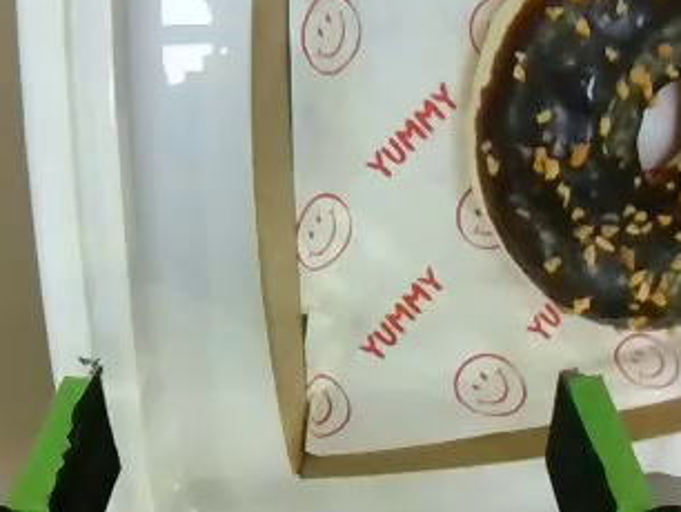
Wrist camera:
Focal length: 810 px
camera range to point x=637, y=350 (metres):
0.208
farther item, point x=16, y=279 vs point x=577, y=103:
point x=16, y=279
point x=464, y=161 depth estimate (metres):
0.186
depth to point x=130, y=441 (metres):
0.183
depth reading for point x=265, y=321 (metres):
0.176
